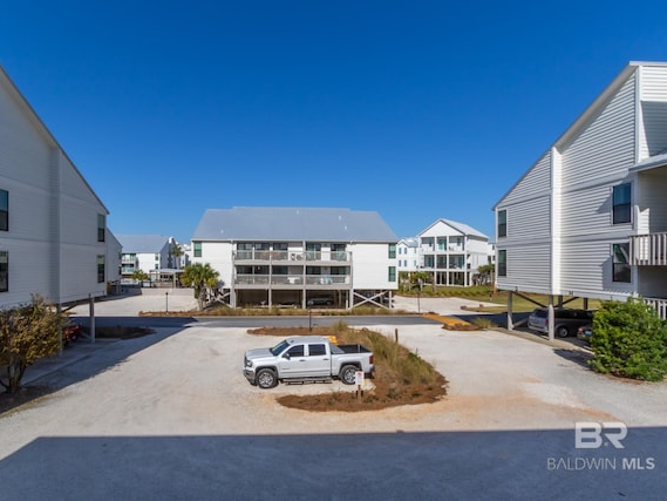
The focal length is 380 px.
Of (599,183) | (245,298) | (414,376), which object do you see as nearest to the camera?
(414,376)

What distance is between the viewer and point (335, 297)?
39.9 meters

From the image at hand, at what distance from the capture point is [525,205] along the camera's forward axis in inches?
889

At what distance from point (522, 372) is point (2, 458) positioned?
1648 centimetres

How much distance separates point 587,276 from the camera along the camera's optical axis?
60.0ft

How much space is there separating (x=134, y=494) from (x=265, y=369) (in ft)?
21.7

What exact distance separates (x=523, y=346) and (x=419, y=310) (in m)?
15.6

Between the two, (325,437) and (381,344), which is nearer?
(325,437)

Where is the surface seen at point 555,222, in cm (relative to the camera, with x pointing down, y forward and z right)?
(-146, 2007, 1152)

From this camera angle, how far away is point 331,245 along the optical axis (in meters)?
38.4

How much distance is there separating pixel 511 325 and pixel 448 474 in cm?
2041

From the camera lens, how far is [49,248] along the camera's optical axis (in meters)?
16.7

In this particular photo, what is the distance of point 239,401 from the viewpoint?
11.7m

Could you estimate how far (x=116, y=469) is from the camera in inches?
297

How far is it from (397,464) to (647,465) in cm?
522

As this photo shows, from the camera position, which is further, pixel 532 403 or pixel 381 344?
pixel 381 344

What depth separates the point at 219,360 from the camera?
17.0 metres

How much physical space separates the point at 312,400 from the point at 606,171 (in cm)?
1612

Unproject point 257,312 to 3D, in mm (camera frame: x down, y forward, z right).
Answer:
(5496, 32922, -6776)

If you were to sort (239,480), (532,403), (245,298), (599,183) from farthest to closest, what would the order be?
1. (245,298)
2. (599,183)
3. (532,403)
4. (239,480)

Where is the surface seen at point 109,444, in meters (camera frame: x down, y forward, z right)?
(4.56, 8.66, -5.29)

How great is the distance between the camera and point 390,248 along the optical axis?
38.4 m

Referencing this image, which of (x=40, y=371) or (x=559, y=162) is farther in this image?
(x=559, y=162)
